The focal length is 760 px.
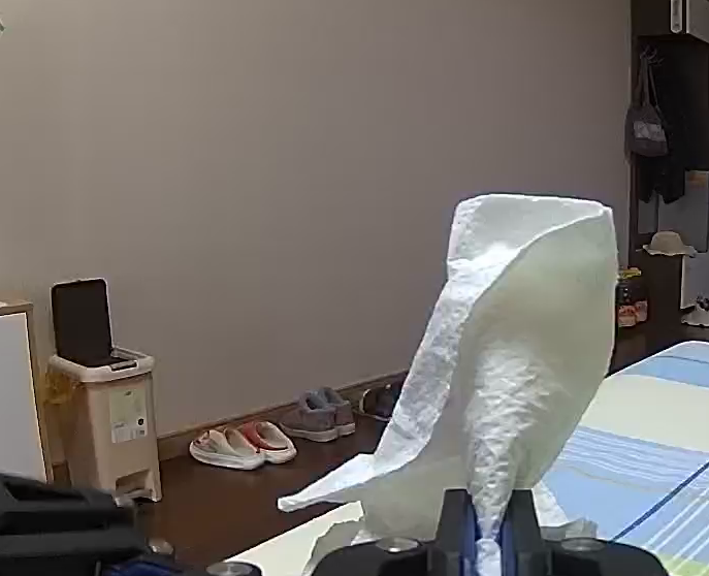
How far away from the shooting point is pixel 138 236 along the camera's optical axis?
239.6cm

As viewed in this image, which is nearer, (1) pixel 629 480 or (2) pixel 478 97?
(1) pixel 629 480

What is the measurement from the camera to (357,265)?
3.048 meters

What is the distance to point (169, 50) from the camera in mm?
2409

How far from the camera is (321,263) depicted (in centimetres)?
291.4

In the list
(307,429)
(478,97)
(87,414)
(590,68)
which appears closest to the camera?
(87,414)

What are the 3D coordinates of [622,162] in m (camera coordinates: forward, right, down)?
(4.379, 1.571, -0.761)

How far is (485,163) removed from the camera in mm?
3532

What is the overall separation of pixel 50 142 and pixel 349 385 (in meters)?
1.500

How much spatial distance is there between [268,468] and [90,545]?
2219 millimetres

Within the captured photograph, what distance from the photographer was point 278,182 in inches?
108.50

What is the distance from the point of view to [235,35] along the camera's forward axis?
256.9cm

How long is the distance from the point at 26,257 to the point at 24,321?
0.413 metres

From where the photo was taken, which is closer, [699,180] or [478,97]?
[478,97]

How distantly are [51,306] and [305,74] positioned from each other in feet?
4.140

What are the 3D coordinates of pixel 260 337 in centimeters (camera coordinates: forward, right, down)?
(275.1, -33.5, 17.0)

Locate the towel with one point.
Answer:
[508,345]

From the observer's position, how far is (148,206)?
2410mm
